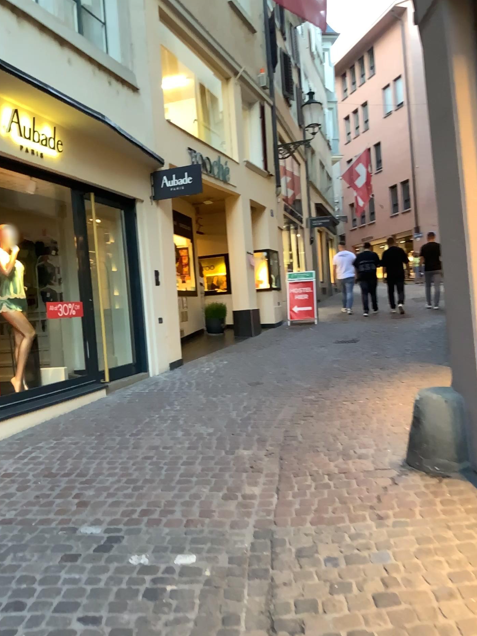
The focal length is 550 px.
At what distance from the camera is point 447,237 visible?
10.1 ft

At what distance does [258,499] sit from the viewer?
3.03 metres

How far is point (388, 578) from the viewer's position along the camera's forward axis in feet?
7.13

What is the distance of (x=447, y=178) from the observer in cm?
299

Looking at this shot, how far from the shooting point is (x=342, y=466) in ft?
11.0

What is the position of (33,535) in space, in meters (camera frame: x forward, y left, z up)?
(2.75, 1.02, -1.09)

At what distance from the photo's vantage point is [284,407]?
483 cm

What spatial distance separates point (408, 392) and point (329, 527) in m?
2.48

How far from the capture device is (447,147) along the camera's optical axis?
2.96 meters

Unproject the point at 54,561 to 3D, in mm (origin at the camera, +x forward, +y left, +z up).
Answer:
(2485, 831, -1096)

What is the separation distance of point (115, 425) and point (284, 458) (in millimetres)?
1651

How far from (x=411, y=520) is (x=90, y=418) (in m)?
3.11

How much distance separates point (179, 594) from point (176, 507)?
826 mm

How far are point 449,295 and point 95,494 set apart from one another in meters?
2.38

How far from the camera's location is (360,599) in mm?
2072

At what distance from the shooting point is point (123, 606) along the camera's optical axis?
2.11 meters

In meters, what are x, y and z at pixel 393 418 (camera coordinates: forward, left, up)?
(4.18, -1.18, -0.76)

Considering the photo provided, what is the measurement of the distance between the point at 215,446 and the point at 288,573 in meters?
1.70
